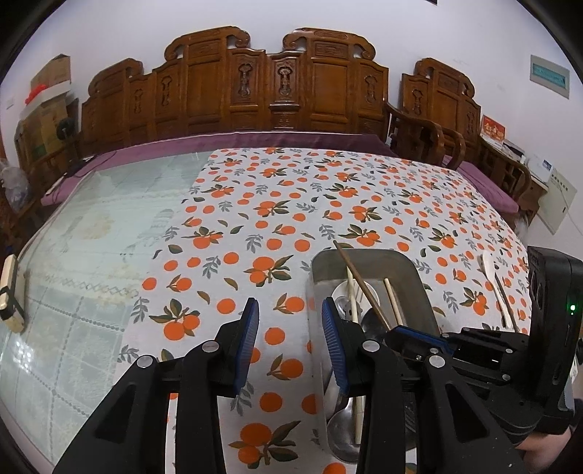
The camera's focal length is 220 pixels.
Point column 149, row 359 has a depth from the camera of 7 cm.
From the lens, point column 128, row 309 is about 23 cm away.
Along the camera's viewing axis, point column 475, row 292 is 26 cm out.
